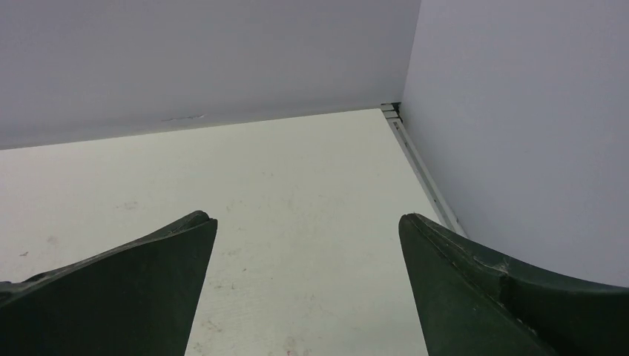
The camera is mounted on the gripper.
Looking at this photo, what's the depth of point [136, 50]? Give it in cm. Return JSON.
=> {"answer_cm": 62}
Does point [341, 204] sit beyond the 20 centimeters mark from the camera? Return JSON.
=> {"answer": true}
Would you say point [297, 237] is behind point [15, 45], depth-wise, from the camera's view? Return JSON.
=> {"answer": false}
From this vantage point, how far off is point [36, 102]? Give it in cm. Return JSON.
=> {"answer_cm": 66}
How far off is point [218, 259] from whoever took this picture? Give it in cm. Return JSON.
=> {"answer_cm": 48}
